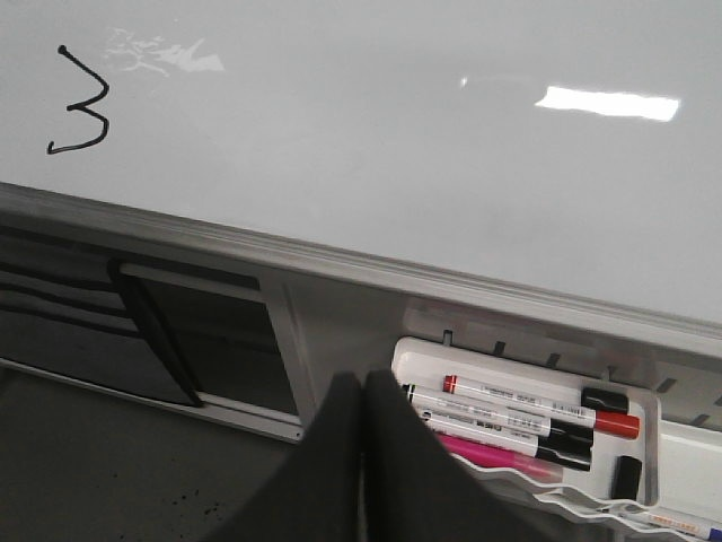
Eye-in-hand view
Along the optical axis, what's the offset from the point at (493, 95) to the point at (5, 78)? Reply in plain English.
6.7 centimetres, approximately.
Which is closer to where the photo was taken from, the point at (49, 18) or the point at (618, 34)? Reply in plain English.
Going with the point at (618, 34).
In this picture, how far from the camera is the point at (649, 328)? Reply in plain English.
It's about 29.7 centimetres away.
How far away does the point at (348, 193) sit from the point where this was shot? Reply in plain English.
Its depth is about 31.5 centimetres.
The point at (582, 150) is how far from the camera? Reply in plain English.
Roughly 27.8 centimetres.
Checking: how far is the point at (348, 193) from the point at (49, 18)? Reply in plain English.
~20.6 centimetres
